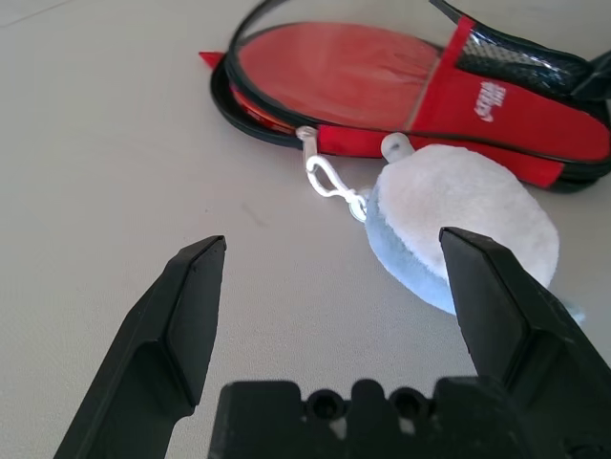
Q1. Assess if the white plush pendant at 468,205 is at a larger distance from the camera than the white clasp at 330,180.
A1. No.

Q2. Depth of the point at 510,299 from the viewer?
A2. The point at 510,299 is at a depth of 8.0cm.

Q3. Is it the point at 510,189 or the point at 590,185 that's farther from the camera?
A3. Ranking the point at 510,189 and the point at 590,185 by depth, the farther comes out as the point at 590,185.

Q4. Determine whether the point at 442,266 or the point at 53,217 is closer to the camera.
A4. Between the point at 442,266 and the point at 53,217, the one closer to the camera is the point at 442,266.

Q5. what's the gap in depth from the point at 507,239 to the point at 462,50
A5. The range offset of the point at 462,50 beyond the point at 507,239 is 13.2cm.

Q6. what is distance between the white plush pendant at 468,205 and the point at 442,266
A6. The vector from the white plush pendant at 468,205 to the point at 442,266 has a length of 3.0cm.

